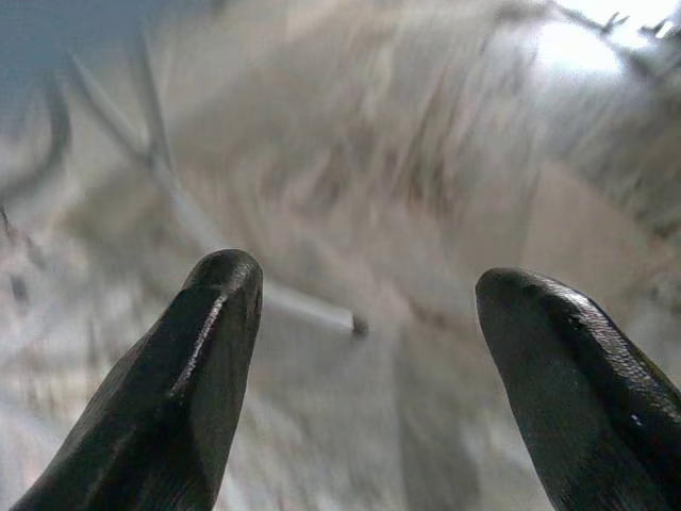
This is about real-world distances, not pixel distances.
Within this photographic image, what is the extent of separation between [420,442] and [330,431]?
145 mm

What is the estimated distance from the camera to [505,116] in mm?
1033

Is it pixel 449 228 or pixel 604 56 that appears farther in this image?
pixel 604 56

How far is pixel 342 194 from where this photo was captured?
93.7 cm

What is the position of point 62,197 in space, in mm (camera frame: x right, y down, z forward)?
(-646, -129, 987)

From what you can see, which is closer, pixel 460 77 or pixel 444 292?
pixel 444 292

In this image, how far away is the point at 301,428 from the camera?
27.76 inches

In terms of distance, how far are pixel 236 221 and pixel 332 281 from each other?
24.9 cm

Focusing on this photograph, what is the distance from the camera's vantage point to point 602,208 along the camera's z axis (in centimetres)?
88.8

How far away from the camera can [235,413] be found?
7.7cm

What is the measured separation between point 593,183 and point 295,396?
75.0 centimetres

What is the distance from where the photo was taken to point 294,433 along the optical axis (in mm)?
702

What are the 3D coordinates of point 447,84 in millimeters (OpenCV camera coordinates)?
(265, -434, 1109)

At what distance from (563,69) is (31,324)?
53.49 inches

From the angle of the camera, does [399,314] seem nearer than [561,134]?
Yes

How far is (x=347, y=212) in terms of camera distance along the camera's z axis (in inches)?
35.92

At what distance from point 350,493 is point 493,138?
78.9cm

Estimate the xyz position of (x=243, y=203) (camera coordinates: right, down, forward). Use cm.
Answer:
(-21.9, -10.8, 93.9)

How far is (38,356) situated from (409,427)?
2.266 feet

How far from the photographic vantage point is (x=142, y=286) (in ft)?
2.809

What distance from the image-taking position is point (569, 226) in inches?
34.29
